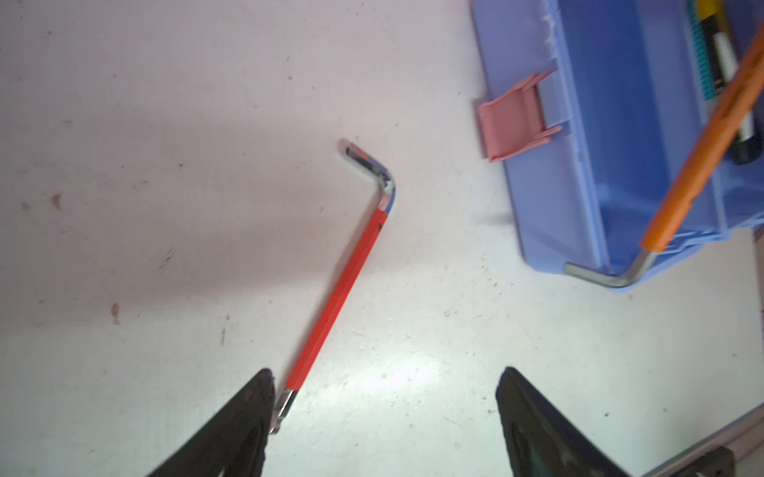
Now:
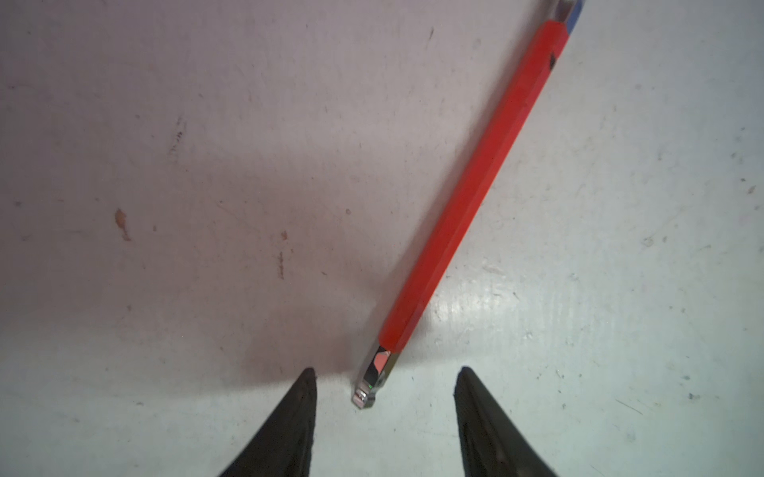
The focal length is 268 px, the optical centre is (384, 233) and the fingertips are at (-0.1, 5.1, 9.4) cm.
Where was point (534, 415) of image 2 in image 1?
[392, 434]
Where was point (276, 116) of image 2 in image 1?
[231, 248]
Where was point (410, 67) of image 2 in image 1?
[309, 225]
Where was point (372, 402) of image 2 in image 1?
[277, 429]
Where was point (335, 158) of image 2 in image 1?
[264, 271]
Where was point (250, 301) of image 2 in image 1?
[198, 362]
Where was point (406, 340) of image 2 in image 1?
[303, 381]
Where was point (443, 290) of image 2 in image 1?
[328, 349]
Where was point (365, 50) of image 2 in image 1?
[285, 216]
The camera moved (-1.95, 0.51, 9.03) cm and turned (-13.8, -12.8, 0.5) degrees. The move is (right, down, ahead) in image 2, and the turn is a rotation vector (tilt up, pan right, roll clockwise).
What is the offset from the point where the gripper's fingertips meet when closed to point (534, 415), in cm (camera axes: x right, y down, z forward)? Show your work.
In image 1: (392, 434)
Lens distortion: small
With the camera's turn undone = (392, 434) rotated by (13.8, 12.8, -0.5) degrees = (450, 351)
Parallax in x = 450 - 534 = -84 px
Pixels from centre = 450 - 384 = 66 px
Depth = (focal length * move right - pixels from centre * move ahead) / parallax = (268 * (-1.95) - 66 * 9.03) / (-84) = (-522.6 - 595.98) / (-84) = -1118.58 / (-84) = 13.3 cm
Right of the camera: about 7.4 cm
Down from the camera: about 8.5 cm
From the fingertips = (right, down, depth) - fingertips = (7.4, 8.5, 13.3) - (-0.1, 5.1, 9.4) = (7.5, 3.4, 3.9) cm
Between the fingers? no
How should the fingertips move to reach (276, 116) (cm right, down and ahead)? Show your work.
In image 1: (231, 248)
Lens distortion: small, but non-square pixels can throw off triangulation
Depth: about 9.6 cm
Right of the camera: about -3.9 cm
Down from the camera: about -3.9 cm
From the fingertips = (right, down, depth) - fingertips = (-3.9, -3.9, 9.6) - (-0.1, 5.1, 9.4) = (-3.8, -9.0, 0.2) cm
Between the fingers? no
